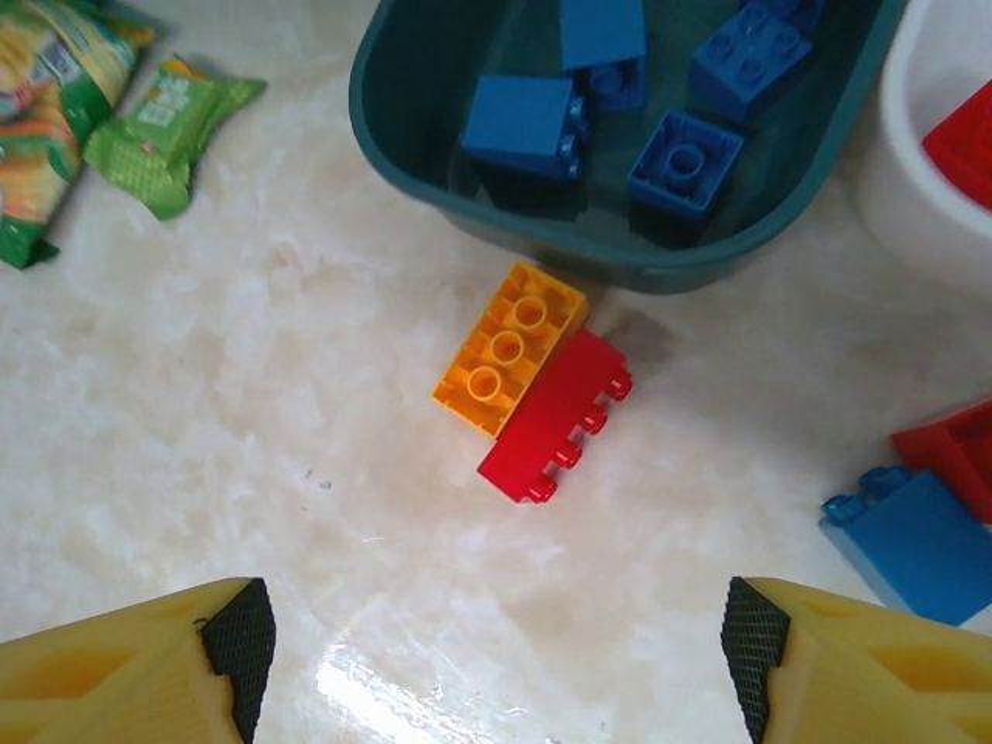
### Trimming the picture from its right side, which would disappear sooner: the orange lego at 535,310 or the green snack packet at 146,151?
[A] the orange lego
[B] the green snack packet
A

### If you stood in front of the camera looking at it, would the green snack packet at 146,151 be on your left?
[A] no
[B] yes
A

